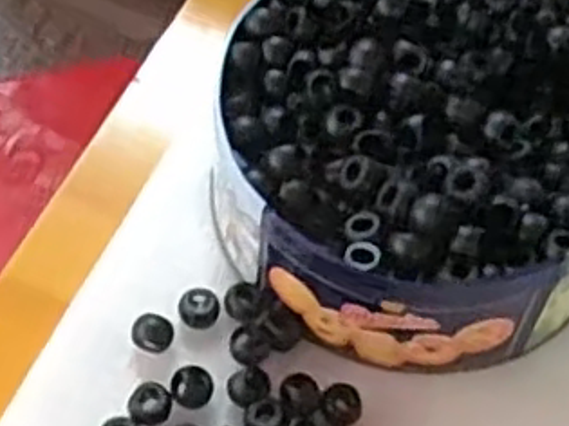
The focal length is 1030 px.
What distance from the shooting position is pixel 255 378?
0.428 metres

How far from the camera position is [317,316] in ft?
1.415

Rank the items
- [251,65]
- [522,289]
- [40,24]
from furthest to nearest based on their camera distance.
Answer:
[40,24] > [251,65] > [522,289]

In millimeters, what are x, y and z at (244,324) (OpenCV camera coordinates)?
(-17, 48, 444)

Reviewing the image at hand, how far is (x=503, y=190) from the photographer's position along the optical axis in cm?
42.1

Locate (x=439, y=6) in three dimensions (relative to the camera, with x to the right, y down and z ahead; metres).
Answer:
(0.070, -0.093, 0.464)

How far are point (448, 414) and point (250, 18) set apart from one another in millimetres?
192

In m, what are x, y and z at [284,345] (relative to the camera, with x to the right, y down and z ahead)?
(0.000, 0.057, 0.444)

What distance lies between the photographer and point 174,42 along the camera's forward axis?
1.829 ft

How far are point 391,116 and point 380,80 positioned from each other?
17mm

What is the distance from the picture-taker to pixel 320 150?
1.398 ft

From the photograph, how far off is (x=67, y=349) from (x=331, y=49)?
17.1 centimetres

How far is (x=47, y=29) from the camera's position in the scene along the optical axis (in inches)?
49.53

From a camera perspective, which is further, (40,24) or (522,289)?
(40,24)

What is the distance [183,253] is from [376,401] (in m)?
0.110

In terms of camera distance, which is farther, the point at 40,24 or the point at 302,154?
the point at 40,24

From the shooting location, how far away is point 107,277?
0.459 meters

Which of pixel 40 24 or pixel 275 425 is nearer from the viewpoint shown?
pixel 275 425

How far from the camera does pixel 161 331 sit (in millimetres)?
437

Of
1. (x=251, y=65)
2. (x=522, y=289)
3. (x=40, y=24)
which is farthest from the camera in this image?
(x=40, y=24)

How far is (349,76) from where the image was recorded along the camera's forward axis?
43.9 cm

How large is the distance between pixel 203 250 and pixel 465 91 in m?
0.137

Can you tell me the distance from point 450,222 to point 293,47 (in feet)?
0.378
